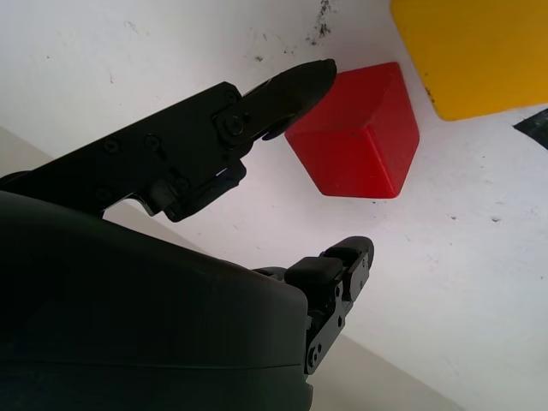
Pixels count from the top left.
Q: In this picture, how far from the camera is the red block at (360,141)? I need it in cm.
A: 14.3
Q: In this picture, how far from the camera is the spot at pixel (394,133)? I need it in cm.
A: 15.8
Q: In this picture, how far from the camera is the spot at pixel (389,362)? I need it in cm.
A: 70.1
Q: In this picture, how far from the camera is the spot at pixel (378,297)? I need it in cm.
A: 43.0
